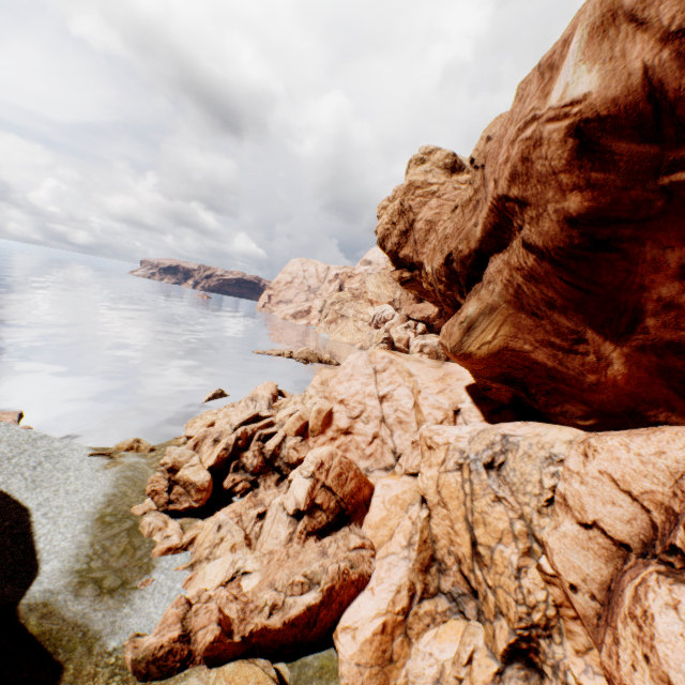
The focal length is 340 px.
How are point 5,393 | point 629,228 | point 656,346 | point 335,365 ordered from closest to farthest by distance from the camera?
point 629,228 < point 656,346 < point 5,393 < point 335,365

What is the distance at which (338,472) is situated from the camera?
54.9 ft

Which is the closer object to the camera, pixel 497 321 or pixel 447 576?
pixel 497 321

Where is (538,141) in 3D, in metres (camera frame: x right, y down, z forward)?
(5.44, -5.56, 9.49)

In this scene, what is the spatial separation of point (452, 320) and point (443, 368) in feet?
19.5

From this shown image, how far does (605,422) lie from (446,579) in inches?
338

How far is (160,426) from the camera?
96.7 feet

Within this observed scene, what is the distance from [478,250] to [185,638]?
1727 centimetres

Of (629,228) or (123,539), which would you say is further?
(123,539)

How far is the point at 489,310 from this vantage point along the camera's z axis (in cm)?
1305

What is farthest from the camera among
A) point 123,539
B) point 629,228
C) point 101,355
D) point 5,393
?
point 101,355

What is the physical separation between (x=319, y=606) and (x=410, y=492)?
6.23 metres

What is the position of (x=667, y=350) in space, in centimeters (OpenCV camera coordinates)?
(907, 22, 956)

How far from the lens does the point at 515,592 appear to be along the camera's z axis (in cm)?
1100

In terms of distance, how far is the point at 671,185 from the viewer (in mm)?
7906

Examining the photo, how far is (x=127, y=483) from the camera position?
1991 cm

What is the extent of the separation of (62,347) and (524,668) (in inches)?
2205

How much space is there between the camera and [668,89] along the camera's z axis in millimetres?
7164

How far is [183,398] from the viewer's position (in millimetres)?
36531

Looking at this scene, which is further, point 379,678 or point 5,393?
point 5,393

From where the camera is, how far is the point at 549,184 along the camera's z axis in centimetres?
948

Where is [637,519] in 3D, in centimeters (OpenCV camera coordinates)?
(789, 474, 916)

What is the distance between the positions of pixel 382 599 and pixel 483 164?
19267 mm
